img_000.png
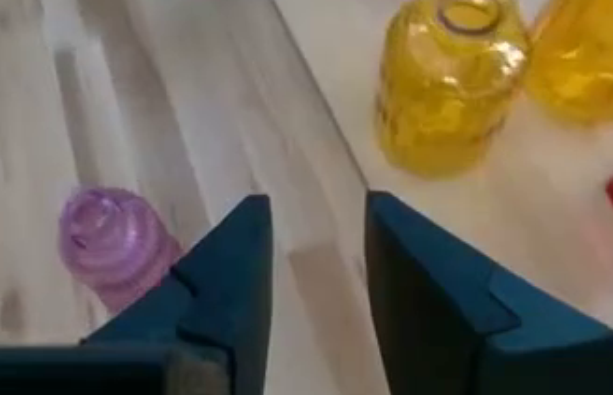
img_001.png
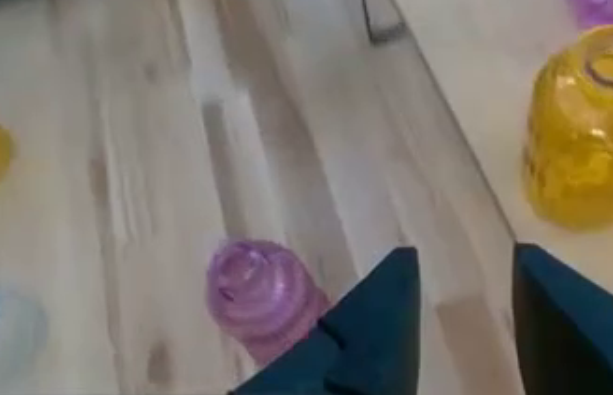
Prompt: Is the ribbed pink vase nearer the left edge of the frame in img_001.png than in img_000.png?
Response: no

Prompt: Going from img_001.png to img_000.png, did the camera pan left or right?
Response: right

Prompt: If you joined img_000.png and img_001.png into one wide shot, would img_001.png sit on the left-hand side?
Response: yes

